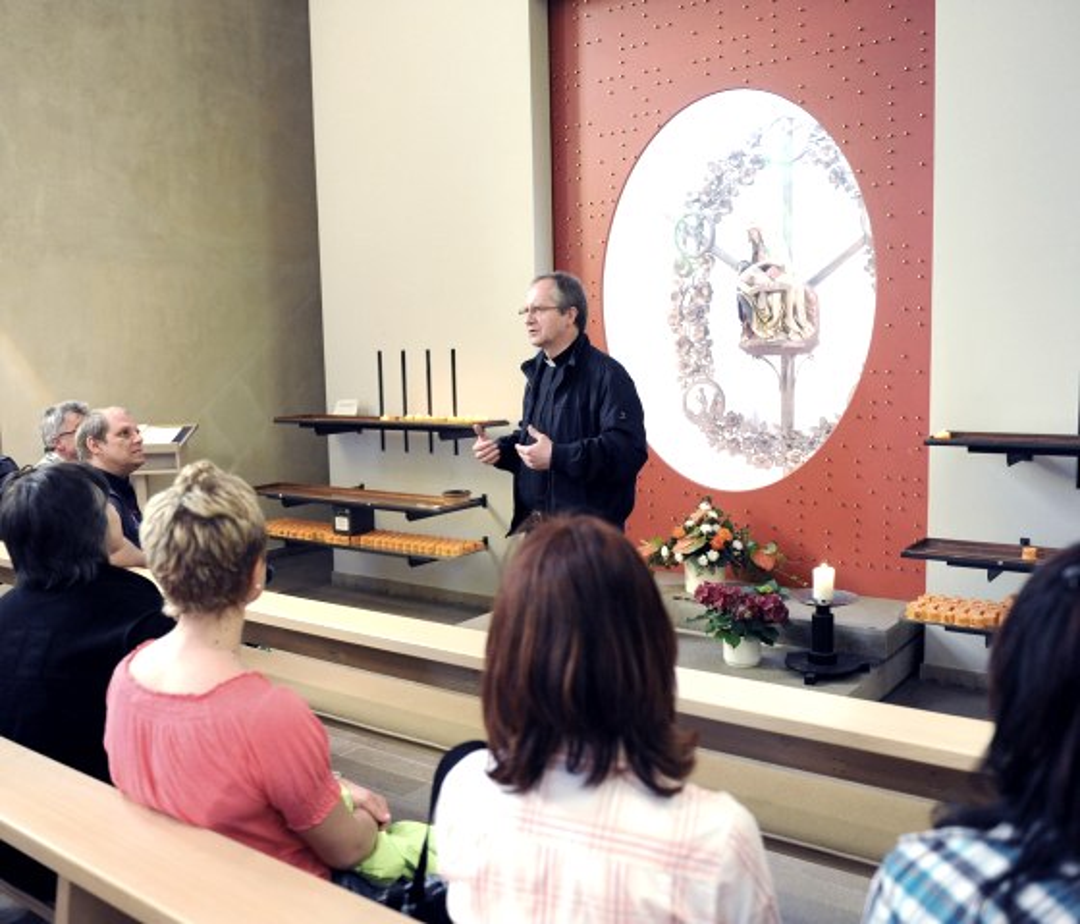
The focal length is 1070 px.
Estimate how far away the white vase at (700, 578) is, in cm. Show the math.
Opposite edges: (683, 579), (724, 579)
Physical size ≈ 19.8 cm
Size in pixels = 724 − 683 = 41 px
Depth = focal length × physical size / size in pixels = 1070 × 19.8 / 41 = 516.7 cm
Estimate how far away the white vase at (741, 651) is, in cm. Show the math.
Opposite edges: (722, 653), (762, 653)
Physical size ≈ 17.1 cm
Size in pixels = 762 − 722 = 40 px
Depth = focal length × physical size / size in pixels = 1070 × 17.1 / 40 = 457.4 cm
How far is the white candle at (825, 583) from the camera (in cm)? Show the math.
Opposite edges: (824, 562), (823, 603)
Physical size ≈ 17.0 cm
Size in pixels = √((824 − 823)² + (603 − 562)²) = 41 px
Depth = focal length × physical size / size in pixels = 1070 × 17.0 / 41 = 443.7 cm
